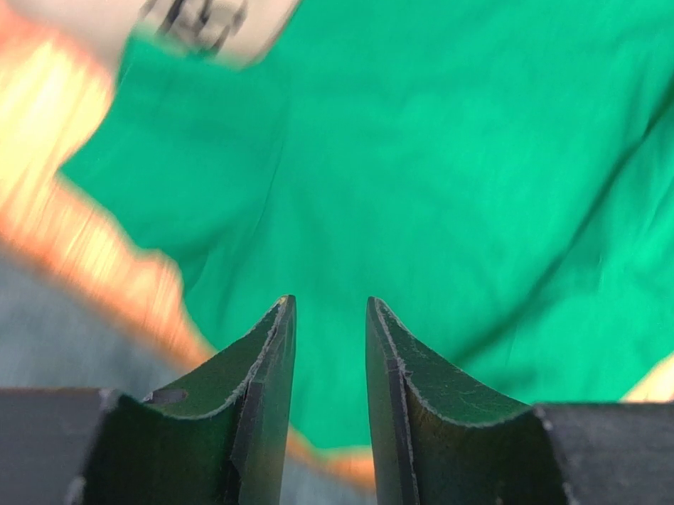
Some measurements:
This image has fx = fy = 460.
1. Suppose a fan blew on the green cloth @ <486, 158> from the side that faces away from the centre of the picture. Which way would it get pushed, right or left?
Left
2. From the wrist camera's view, which side of the tan cap @ <224, 26> faces toward the gripper: right or left?
Right
3. If the gripper and the tan cap @ <224, 26> were listed in the camera's left-to-right order, would the tan cap @ <224, 26> come last?
No
